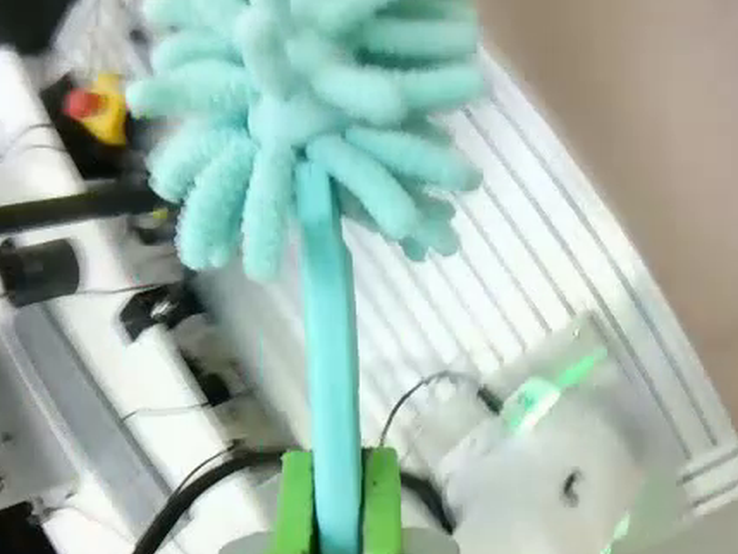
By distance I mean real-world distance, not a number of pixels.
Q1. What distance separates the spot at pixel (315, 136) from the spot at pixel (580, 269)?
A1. 498 mm

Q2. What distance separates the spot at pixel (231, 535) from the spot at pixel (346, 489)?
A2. 652 mm

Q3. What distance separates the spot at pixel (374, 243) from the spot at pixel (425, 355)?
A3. 131 mm

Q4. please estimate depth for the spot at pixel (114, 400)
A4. 780 mm

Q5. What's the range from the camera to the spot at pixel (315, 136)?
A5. 103 mm

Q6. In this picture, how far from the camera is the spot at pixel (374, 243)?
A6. 664 mm

